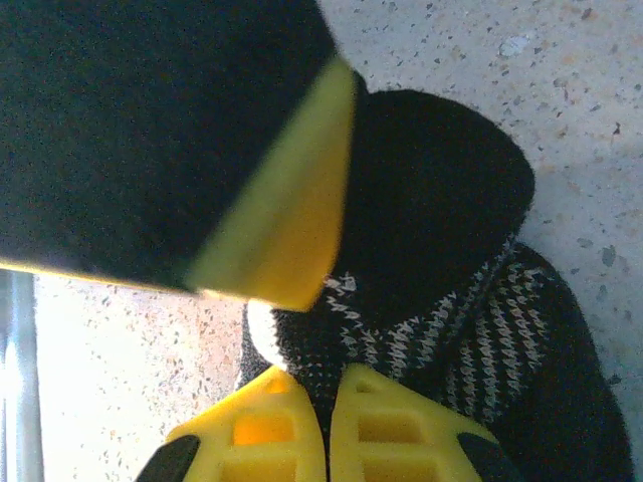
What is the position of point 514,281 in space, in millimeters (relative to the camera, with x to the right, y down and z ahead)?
(46, 9, 93)

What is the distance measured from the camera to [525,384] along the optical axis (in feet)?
0.28

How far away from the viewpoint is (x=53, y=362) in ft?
0.73

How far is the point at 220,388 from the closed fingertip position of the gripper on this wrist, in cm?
7.4

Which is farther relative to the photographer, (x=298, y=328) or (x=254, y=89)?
(x=298, y=328)

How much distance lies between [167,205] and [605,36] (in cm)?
13.2

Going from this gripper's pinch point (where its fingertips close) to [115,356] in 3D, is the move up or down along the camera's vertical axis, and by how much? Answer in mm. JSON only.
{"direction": "down", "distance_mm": 21}

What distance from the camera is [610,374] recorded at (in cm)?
9.0

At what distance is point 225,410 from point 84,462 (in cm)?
16.5

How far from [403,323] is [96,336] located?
0.613 feet

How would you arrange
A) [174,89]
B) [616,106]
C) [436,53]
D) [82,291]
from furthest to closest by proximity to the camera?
[82,291]
[436,53]
[616,106]
[174,89]

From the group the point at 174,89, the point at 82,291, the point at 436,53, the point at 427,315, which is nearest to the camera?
the point at 174,89

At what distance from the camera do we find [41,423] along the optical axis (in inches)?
8.41

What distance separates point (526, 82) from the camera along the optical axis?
0.12m

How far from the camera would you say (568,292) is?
0.09 metres

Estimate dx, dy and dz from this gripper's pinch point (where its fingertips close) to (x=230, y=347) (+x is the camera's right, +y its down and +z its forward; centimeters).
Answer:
(-3.8, 0.6, 6.1)

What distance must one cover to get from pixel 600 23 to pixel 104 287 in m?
0.24

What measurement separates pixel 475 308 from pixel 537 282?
0.02 m

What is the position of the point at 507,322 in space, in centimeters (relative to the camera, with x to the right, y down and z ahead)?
(4.2, 1.8, 9.0)

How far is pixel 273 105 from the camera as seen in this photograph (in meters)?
0.04

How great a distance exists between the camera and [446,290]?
0.267 ft

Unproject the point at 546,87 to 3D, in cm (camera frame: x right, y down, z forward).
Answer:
(6.6, -4.6, 11.5)

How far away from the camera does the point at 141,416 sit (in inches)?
6.74

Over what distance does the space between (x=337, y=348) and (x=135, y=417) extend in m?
0.14

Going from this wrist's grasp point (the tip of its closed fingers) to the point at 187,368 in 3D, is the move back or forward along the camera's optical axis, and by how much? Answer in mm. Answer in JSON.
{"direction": "forward", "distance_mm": 71}

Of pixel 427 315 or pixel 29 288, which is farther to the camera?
pixel 29 288

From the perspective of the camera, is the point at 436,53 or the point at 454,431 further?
the point at 436,53
